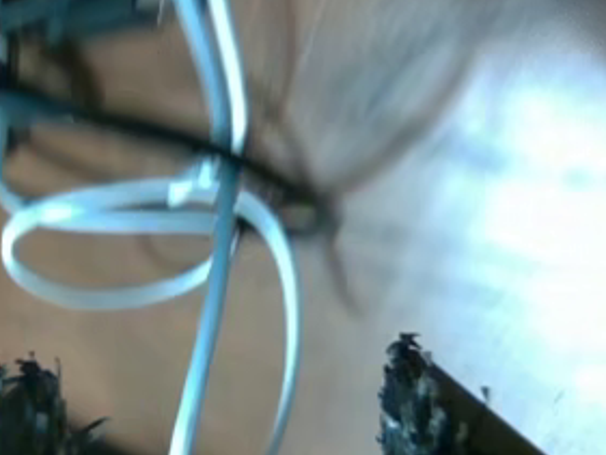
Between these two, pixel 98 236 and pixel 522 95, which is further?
pixel 98 236

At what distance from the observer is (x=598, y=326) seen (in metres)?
0.157

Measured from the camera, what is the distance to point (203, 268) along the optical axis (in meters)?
0.207

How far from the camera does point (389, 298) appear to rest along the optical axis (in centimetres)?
18.0

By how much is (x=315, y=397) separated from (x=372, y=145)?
0.085 metres

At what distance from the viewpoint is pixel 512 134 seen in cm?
14.5

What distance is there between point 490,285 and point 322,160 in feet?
0.153

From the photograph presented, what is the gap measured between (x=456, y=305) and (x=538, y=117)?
0.166ft

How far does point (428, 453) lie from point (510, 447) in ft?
0.034

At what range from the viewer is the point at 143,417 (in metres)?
0.263

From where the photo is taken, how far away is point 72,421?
0.295m

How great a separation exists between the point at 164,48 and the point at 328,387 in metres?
0.105

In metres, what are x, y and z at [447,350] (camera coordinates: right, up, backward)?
(0.034, -0.029, -0.179)

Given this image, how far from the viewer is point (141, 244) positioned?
216 mm

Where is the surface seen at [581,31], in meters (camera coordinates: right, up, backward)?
(0.049, 0.035, -0.130)

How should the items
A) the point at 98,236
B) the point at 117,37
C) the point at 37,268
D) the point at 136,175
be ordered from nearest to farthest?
1. the point at 117,37
2. the point at 136,175
3. the point at 98,236
4. the point at 37,268

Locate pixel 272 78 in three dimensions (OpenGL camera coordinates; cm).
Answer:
(-0.7, 3.5, -16.4)

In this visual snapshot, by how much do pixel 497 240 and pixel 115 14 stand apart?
0.110m

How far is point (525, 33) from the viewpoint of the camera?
0.134m

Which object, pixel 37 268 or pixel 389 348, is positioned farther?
pixel 37 268

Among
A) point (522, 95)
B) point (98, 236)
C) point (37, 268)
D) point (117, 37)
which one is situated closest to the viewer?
point (522, 95)

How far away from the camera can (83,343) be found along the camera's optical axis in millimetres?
260
